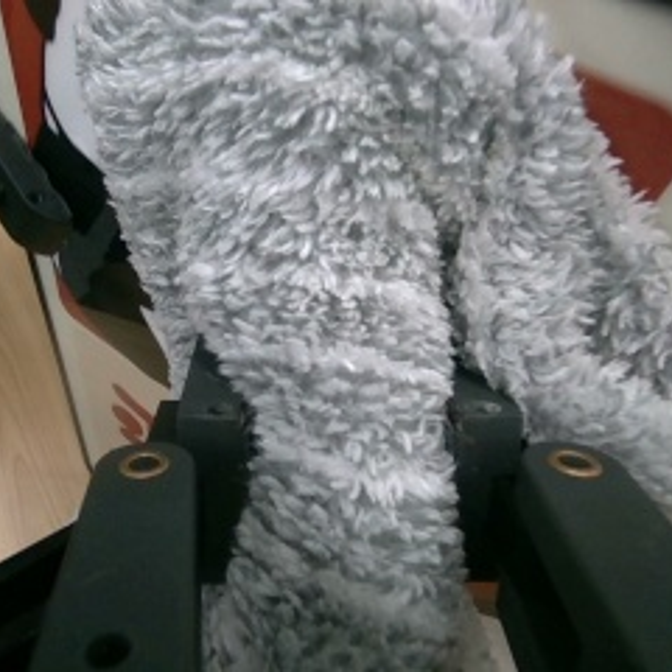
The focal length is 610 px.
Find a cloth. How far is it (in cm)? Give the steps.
Pixel: (340, 253)
Edges: (172, 363), (671, 247)
Span in the image = sqrt((671 - 172)^2 + (363 - 247)^2) = 512 px
True span ≈ 7.1 cm
Distance = focal length * true span / span in the image = 610 * 7.1 / 512 = 8.5 cm
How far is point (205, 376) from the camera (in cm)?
8.4
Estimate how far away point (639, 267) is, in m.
0.08
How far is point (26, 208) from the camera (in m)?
0.17
